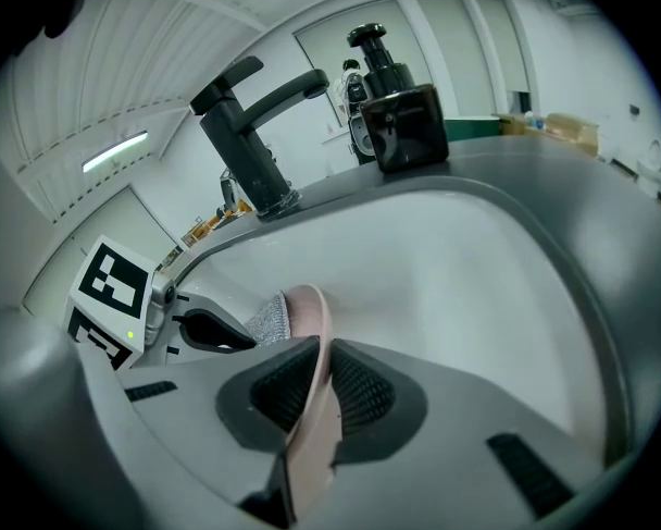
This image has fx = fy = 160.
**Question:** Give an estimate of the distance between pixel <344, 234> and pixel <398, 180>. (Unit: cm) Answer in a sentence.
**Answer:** They're about 7 cm apart.

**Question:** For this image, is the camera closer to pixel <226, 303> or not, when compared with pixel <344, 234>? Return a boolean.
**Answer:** false

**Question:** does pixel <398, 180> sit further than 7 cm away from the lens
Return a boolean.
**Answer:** true

